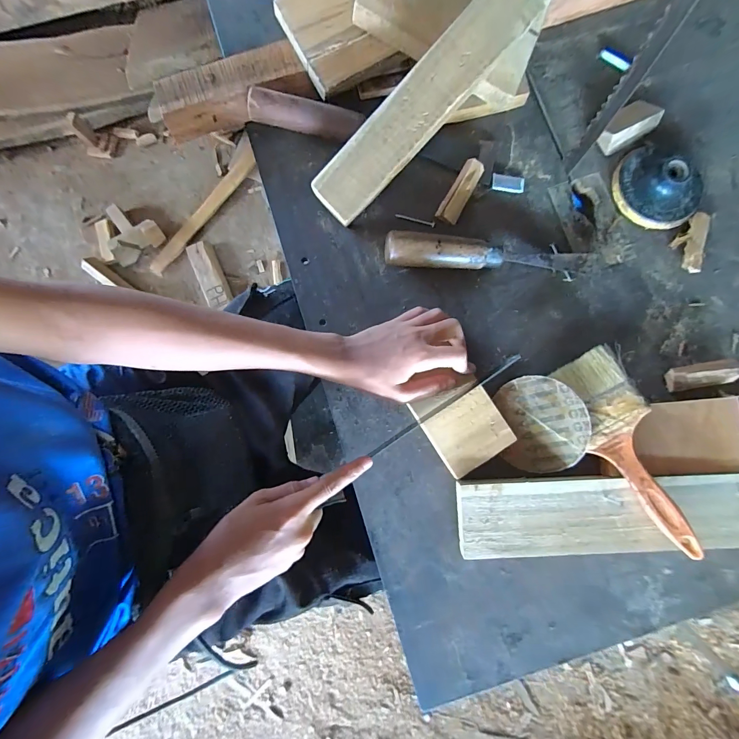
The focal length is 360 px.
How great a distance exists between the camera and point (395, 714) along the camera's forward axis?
1022mm

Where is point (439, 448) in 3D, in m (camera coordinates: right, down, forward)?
(0.068, 0.075, 0.346)

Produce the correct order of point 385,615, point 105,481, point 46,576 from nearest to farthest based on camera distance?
point 46,576
point 105,481
point 385,615

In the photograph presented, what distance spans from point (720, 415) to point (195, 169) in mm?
1465

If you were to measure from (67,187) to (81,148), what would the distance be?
5.36 inches

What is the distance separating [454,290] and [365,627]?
3.513ft

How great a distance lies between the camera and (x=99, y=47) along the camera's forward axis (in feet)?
3.966

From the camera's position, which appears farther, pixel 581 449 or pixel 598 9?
pixel 598 9

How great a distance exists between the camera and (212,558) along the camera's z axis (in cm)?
26.4

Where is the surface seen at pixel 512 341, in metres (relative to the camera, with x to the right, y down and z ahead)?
(0.148, -0.029, 0.373)

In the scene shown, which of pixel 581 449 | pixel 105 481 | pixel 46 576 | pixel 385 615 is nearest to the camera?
pixel 46 576

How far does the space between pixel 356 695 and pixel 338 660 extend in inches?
4.12

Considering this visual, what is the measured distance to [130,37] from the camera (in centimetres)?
122.2

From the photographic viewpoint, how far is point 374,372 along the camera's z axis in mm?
324

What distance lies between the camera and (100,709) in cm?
22.9

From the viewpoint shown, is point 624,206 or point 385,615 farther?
point 385,615

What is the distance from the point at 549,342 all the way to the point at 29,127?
5.546ft

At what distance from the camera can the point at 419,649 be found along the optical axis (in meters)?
0.338

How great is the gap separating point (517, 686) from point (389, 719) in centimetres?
38.5

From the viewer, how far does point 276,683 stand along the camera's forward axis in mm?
1022

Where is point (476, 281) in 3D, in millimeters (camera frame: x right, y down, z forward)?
(112, -92, 380)

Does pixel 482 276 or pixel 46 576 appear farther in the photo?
pixel 482 276

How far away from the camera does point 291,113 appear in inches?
14.65
